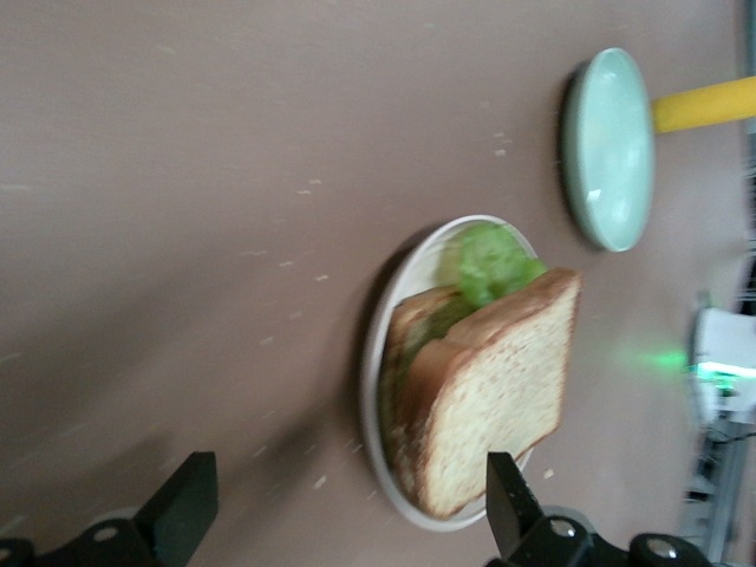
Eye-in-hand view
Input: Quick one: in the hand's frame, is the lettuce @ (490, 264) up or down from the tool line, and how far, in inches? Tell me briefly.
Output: You'd move 2.6 inches up.
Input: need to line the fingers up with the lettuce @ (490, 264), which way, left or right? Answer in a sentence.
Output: Aligning the TCP with the lettuce @ (490, 264) requires a shift to the right.
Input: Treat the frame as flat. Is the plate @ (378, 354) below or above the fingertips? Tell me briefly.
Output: In the frame, the plate @ (378, 354) is above the fingertips.
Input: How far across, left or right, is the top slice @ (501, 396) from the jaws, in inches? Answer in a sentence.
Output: For the fingers to line up with the top slice @ (501, 396), the hand should shift 2.9 inches right.
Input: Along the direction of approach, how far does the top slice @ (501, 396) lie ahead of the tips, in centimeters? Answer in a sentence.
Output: The approach-axis offset between the TCP and the top slice @ (501, 396) is 8.3 centimeters.
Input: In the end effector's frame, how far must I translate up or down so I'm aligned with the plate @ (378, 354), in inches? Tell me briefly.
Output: Go 0.8 inches up.
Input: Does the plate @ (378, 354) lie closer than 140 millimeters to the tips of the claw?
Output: yes
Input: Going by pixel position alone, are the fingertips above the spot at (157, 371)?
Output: No.
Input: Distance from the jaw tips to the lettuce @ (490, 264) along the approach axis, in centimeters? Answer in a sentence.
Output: Along the tool axis, the lettuce @ (490, 264) sits beyond the tool tip by 13.8 centimeters.
